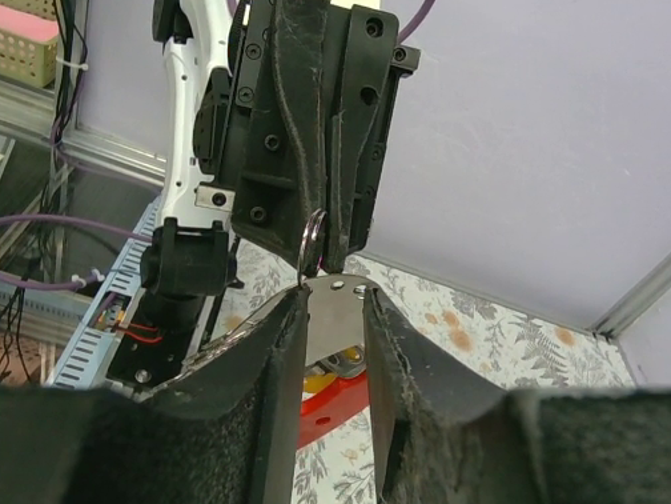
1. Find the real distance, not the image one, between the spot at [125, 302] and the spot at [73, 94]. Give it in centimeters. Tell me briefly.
~34.1 centimetres
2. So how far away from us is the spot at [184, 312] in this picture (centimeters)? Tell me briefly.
Somewhere near 57.9 centimetres.
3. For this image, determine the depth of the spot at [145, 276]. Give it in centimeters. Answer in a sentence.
It's roughly 53.0 centimetres from the lens.
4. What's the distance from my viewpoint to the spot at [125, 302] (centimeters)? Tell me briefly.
Looks like 61.2 centimetres.
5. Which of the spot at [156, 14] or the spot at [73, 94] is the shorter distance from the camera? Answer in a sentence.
It looks like the spot at [156, 14] is nearer.
